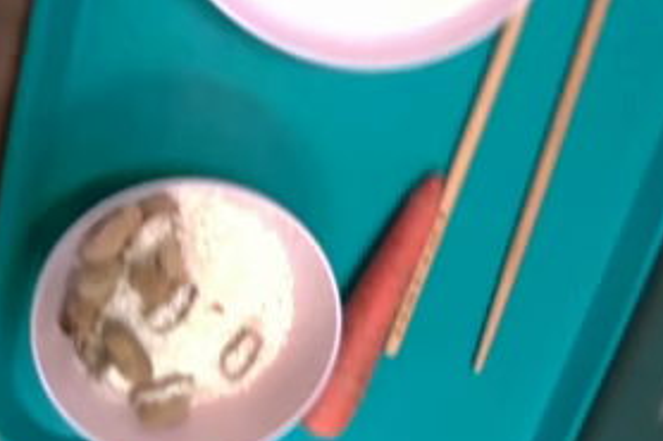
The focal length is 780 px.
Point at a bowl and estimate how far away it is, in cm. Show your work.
Location: (234, 425)
Edges: (32, 323), (339, 323)
Apparent size = 339 - 32 = 307 px
Physical size ≈ 11.9 cm
Depth = focal length · physical size / apparent size = 780 · 11.9 / 307 = 30.2 cm
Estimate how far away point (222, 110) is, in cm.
31.8
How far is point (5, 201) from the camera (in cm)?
29.3
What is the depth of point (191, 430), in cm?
33.6
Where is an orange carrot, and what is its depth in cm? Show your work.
Location: (373, 303)
Edges: (320, 434), (425, 178)
Apparent size = √((425 - 320)² + (434 - 178)²) = 277 px
Physical size ≈ 12.5 cm
Depth = focal length · physical size / apparent size = 780 · 12.5 / 277 = 35.2 cm
